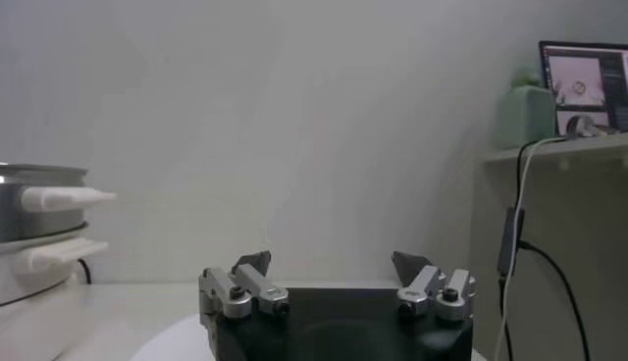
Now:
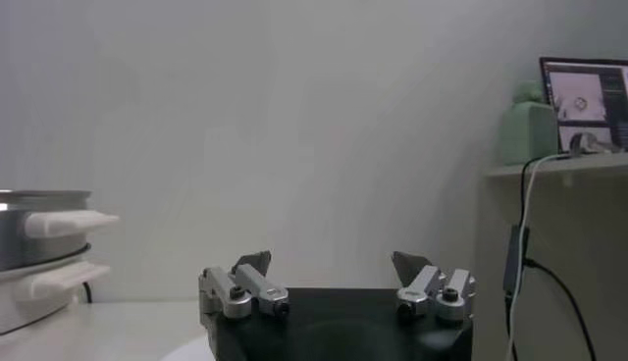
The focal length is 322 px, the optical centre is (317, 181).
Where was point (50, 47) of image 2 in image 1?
[43, 26]
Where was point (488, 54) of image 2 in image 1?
[487, 37]
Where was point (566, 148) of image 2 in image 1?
[563, 132]
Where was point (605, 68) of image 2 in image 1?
[605, 52]
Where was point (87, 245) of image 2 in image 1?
[84, 224]
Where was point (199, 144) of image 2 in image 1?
[196, 127]
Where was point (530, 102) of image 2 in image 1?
[528, 86]
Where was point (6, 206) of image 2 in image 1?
[3, 179]
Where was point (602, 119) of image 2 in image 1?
[601, 103]
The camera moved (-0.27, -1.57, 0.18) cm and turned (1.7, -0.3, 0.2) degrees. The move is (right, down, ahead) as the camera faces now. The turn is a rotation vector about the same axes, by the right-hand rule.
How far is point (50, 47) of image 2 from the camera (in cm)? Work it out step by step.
Match in image 1: (43, 26)
Lens distortion: small
Corrected for the turn = (43, 26) rotated by (-1.7, 0.3, -0.2) degrees = (49, 39)
Parallax in y = 39 - 47 = -8 px, too small to triangulate
Depth ≈ 64.8 cm
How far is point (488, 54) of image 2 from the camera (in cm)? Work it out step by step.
Match in image 1: (487, 37)
Lens distortion: small
Corrected for the turn = (487, 37) rotated by (-1.7, 0.3, -0.2) degrees = (486, 47)
Parallax in y = 47 - 54 = -7 px, too small to triangulate
Depth ≈ 75.8 cm
